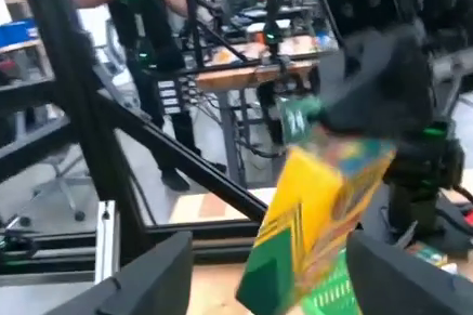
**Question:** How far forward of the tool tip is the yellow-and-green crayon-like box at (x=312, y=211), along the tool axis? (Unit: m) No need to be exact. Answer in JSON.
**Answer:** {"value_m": 0.05}

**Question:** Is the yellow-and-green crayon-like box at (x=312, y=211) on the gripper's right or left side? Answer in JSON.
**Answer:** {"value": "right"}

